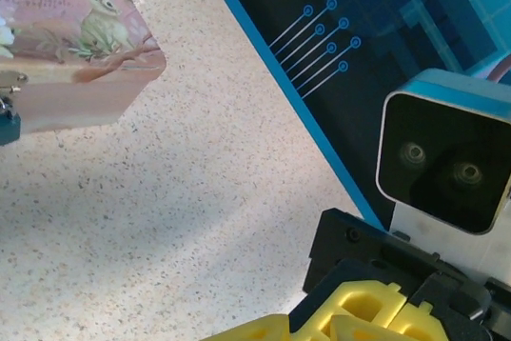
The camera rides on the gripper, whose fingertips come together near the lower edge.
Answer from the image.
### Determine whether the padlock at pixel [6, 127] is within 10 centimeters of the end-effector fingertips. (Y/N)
N

